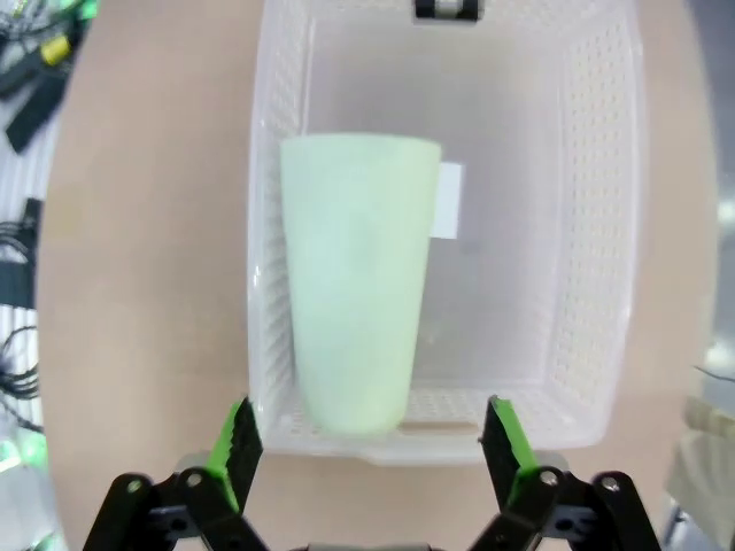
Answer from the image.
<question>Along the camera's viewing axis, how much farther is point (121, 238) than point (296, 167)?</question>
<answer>9.7cm</answer>
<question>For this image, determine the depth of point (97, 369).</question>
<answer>28.1cm</answer>
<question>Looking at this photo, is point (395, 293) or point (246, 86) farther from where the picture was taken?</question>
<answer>point (246, 86)</answer>
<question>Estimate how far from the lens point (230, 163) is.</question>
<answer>27.8cm</answer>
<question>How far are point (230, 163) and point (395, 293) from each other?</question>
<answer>16.7cm</answer>
